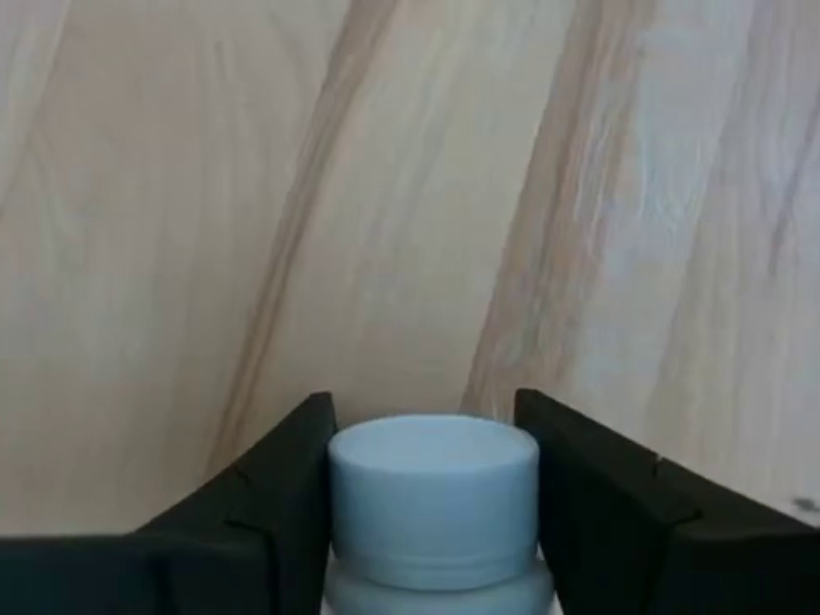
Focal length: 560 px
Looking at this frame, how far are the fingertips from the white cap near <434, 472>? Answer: The gap is 0.035 m.
